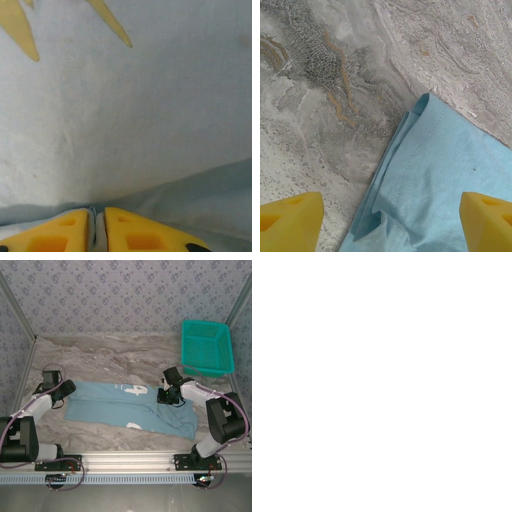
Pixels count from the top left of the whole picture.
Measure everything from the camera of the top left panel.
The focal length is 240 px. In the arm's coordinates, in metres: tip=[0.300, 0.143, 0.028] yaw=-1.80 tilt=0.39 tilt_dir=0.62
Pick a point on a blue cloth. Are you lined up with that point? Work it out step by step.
Blue cloth: pixel (99, 136)
Going straight down, the gripper lands at: (101, 209)
Error right in the picture ≈ 0.001 m
Error up in the picture ≈ 0.033 m
Picture right, in the arm's axes = (cos(yaw), sin(yaw)) = (cos(-1.80), sin(-1.80)) = (-0.227, -0.974)
Picture up, in the arm's axes = (-sin(yaw), cos(yaw)) = (0.974, -0.227)
Move = error right × picture right + error up × picture up = 0.001 × (-0.227, -0.974) + 0.033 × (0.974, -0.227) = (0.032, -0.008) m
New position = tip + move = (0.300, 0.143) + (0.032, -0.008) = (0.332, 0.135) m
Length of the move = √(0.032² + (-0.008)²) = 0.033 m
Lined up (within 0.02 m)? 0.033 ≥ 0.02, so no
